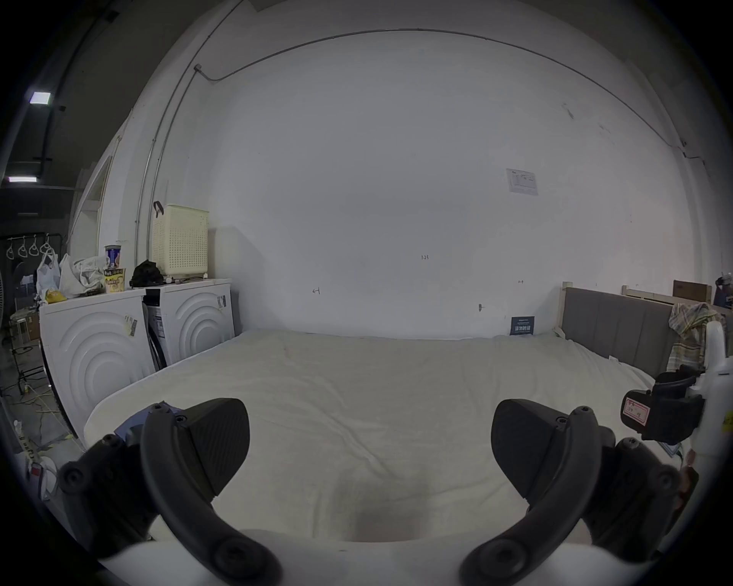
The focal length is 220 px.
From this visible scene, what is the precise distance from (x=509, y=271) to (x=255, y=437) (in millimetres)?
1393

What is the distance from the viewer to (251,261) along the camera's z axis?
1.356 meters

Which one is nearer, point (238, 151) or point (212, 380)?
point (212, 380)

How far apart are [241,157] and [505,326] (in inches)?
86.84

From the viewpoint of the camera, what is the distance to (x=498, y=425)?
0.239 feet

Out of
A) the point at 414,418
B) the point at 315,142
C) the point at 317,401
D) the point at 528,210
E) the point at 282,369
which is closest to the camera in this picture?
the point at 414,418

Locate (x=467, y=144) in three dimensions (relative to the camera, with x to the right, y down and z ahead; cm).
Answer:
(61.9, -92.6, 104.6)

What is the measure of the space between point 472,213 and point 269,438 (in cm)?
135.3

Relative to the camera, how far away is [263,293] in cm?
136.3

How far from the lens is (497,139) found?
3.284 feet

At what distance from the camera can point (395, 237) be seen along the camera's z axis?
46.90 inches

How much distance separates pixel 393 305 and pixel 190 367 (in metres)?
1.060

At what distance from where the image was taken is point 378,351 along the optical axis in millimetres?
983

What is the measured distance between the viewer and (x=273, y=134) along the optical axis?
1230 mm

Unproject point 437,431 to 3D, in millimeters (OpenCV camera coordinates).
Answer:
(170, 334, 441)

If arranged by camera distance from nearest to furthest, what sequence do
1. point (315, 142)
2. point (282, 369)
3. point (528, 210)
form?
point (282, 369)
point (528, 210)
point (315, 142)

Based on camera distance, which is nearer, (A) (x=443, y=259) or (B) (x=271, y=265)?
(A) (x=443, y=259)

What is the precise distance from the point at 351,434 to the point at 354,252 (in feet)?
3.205

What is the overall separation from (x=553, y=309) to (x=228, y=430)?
63.13 inches

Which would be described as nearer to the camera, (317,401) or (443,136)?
(317,401)

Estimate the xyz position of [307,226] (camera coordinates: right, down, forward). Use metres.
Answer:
(-0.362, -0.416, 1.264)

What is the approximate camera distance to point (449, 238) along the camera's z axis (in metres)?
1.142

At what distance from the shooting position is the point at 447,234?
1142mm
